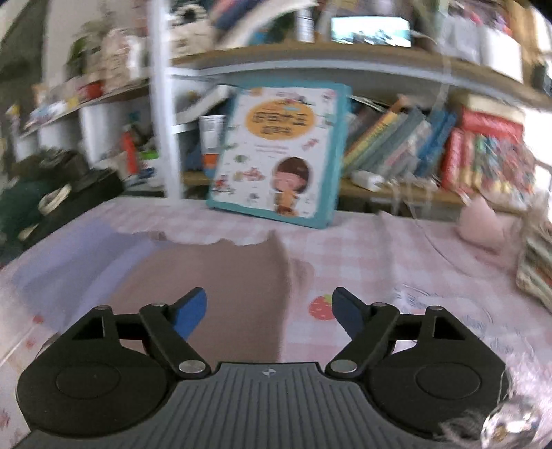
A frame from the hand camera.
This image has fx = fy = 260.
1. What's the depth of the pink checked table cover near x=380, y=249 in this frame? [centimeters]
Somewhere near 34.4 cm.
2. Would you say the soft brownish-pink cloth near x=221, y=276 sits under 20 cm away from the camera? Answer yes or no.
no
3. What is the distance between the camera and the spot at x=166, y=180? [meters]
It's roughly 0.566 m from the lens.
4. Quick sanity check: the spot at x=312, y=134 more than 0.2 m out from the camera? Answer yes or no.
yes
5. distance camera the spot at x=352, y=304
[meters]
Approximately 0.099 m.
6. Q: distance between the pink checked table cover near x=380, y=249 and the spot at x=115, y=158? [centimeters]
My estimate is 77.2 cm.
